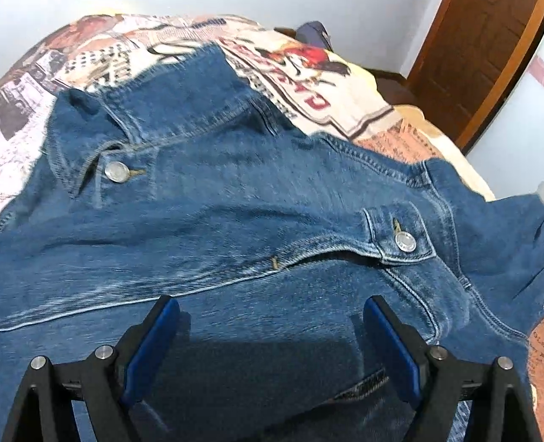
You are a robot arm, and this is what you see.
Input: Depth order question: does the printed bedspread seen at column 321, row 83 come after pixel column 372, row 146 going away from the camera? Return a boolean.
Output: True
